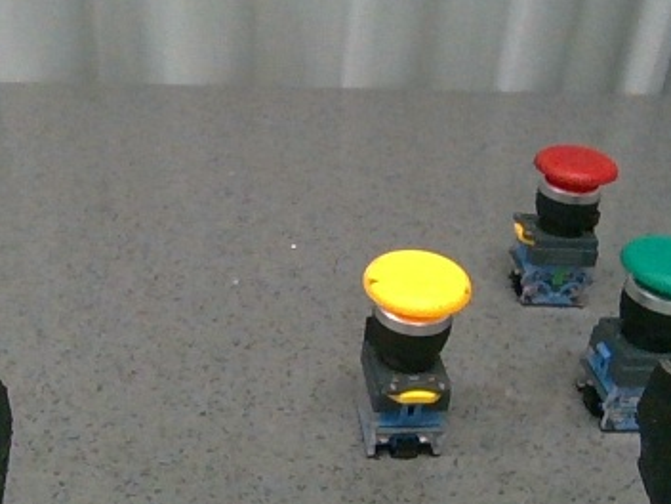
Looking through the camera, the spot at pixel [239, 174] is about 520 millimetres away.
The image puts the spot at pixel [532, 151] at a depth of 590 millimetres.
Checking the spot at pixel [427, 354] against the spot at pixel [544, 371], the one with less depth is the spot at pixel [427, 354].
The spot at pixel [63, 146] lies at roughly 547 millimetres from the camera.
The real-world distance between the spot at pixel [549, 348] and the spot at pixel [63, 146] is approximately 370 millimetres.
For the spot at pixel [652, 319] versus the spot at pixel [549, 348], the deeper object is the spot at pixel [549, 348].
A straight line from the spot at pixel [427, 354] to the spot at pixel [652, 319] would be 89 millimetres long.
